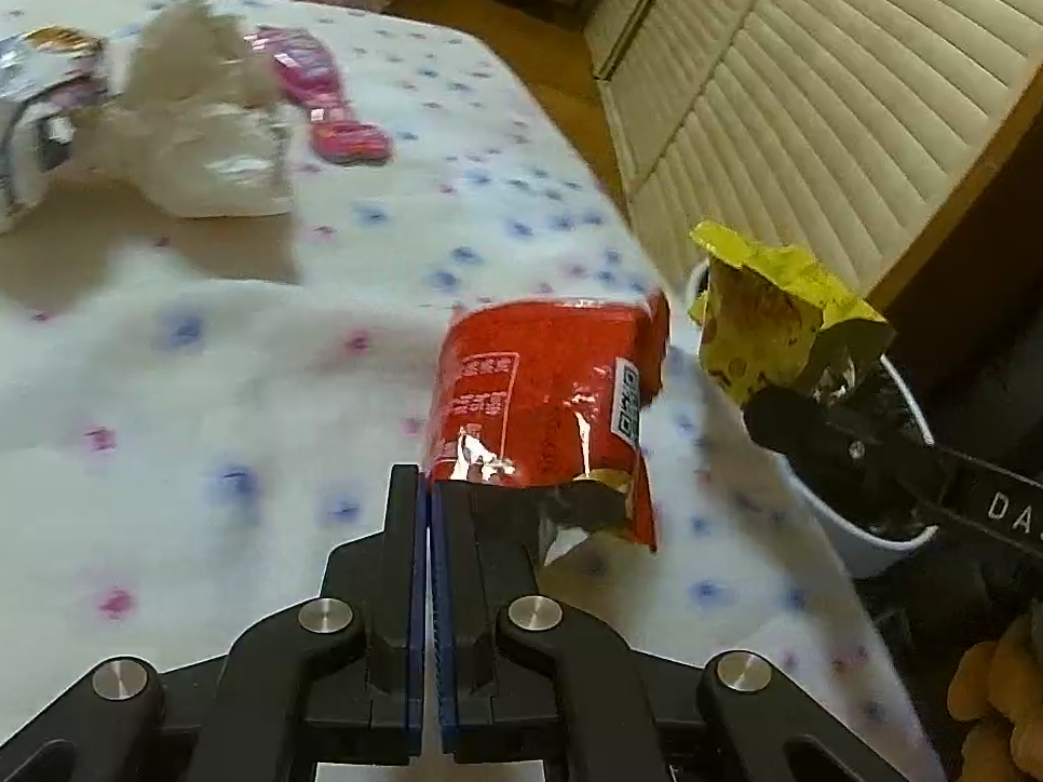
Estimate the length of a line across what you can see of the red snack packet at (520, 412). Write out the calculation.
Physical size ≈ 4.2 cm
Edges: (432, 407), (639, 420)
Size in pixels = √((639 − 432)² + (420 − 407)²) = 207 px
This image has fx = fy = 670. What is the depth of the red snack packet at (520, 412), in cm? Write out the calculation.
Depth = focal length × physical size / size in pixels = 670 × 4.2 / 207 = 13.6 cm
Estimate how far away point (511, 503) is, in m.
0.116
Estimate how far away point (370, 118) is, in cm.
29.1
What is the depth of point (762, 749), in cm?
5.2
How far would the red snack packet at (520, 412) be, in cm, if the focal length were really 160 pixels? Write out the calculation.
Depth = focal length × physical size / size in pixels = 160 × 4.2 / 207 = 3.2 cm
